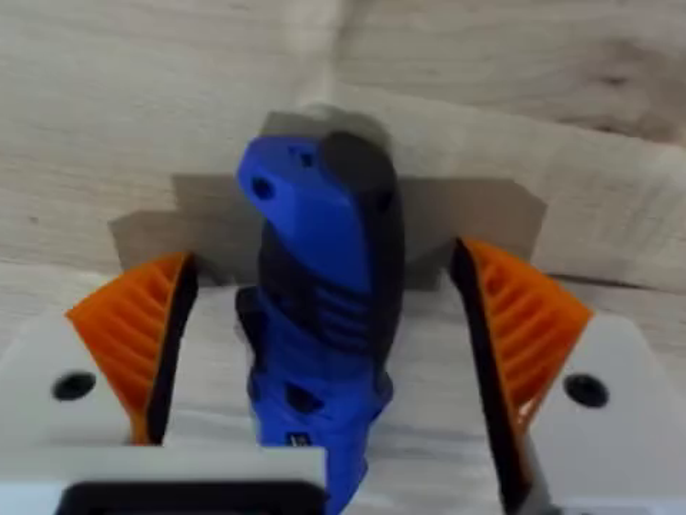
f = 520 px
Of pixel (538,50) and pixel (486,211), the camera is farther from pixel (486,211).
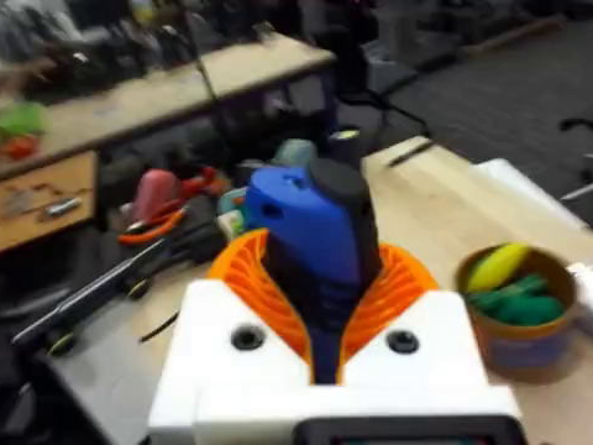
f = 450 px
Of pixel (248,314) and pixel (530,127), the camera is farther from pixel (530,127).
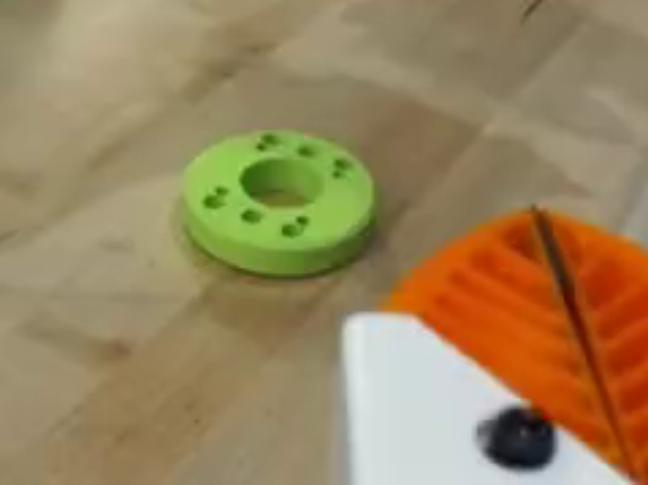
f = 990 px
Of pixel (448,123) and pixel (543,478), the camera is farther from pixel (448,123).
